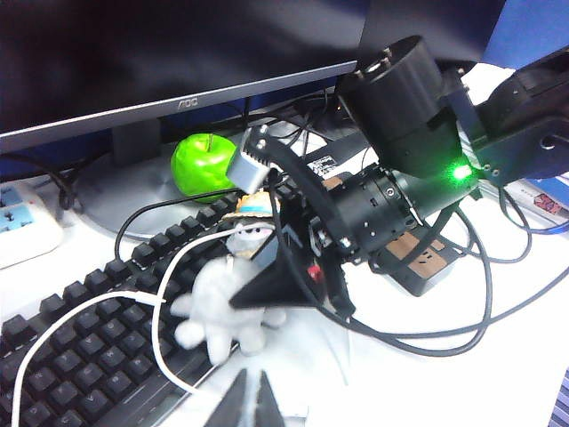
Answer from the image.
Q1. Would the spot at pixel (x=34, y=200) be farther from the viewpoint than the straw hat at (x=253, y=213)? (yes/no)
A1. Yes.

Q2. Report the depth value at the octopus at (x=218, y=310). Answer in m. Leave out the unit.
A2. 0.317

Q3. Depth-wise, the spot at pixel (x=511, y=156) or the green apple at (x=203, y=160): which comes first?
A3. spot at pixel (x=511, y=156)

Q4. The spot at pixel (x=40, y=181) is how far from the camera, in m? Leave out the unit.
A4. 0.488

Q5. The spot at pixel (x=321, y=76) closer than 0.33 m to the lens? (yes/no)
A5. No.

